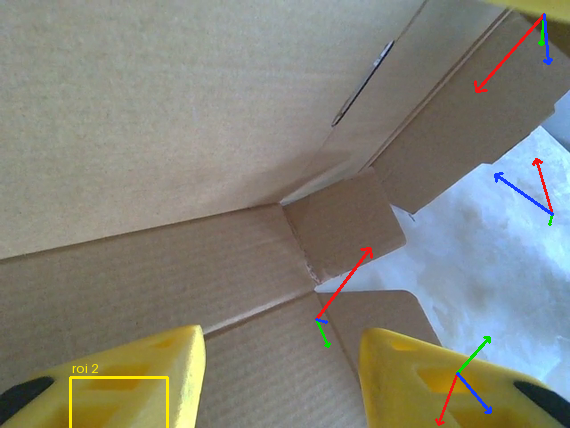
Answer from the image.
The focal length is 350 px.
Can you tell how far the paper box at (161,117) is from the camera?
9 cm.

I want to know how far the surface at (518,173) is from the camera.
Maybe 34 cm.

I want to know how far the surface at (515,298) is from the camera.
Close to 24 cm.

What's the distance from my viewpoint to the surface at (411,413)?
6 cm or so.

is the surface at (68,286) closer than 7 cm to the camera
Nope

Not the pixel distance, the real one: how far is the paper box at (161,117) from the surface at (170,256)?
Looks like 7 cm.

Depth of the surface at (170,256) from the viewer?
It's about 15 cm away.

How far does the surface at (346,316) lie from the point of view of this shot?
Around 17 cm.

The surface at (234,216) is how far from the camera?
Maybe 17 cm.

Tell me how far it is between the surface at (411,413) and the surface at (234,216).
It comes to 12 cm.

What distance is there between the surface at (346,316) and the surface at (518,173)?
Roughly 28 cm.

